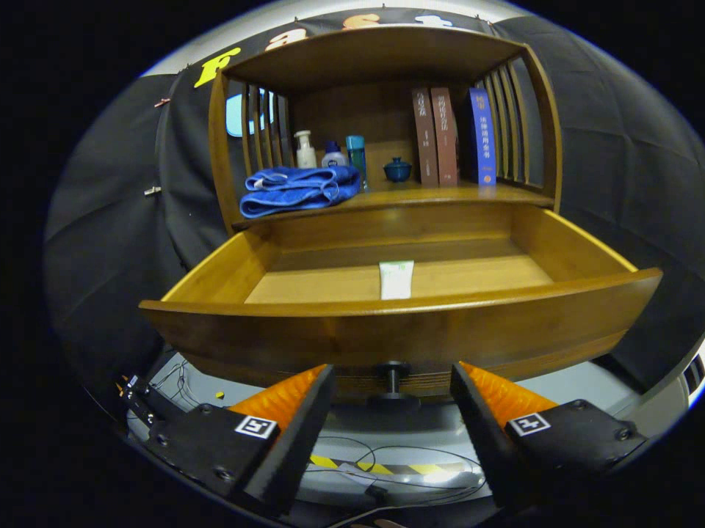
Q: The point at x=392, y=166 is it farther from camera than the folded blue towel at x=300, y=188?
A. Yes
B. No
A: A
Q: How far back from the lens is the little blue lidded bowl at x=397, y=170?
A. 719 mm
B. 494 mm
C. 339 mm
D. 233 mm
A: B
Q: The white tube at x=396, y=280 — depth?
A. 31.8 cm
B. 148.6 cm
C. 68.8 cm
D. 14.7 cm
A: A
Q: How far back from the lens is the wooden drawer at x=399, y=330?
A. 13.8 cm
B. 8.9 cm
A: A
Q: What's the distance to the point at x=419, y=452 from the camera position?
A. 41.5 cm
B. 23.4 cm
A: A
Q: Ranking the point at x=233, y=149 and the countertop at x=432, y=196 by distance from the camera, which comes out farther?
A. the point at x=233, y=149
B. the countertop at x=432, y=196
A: A
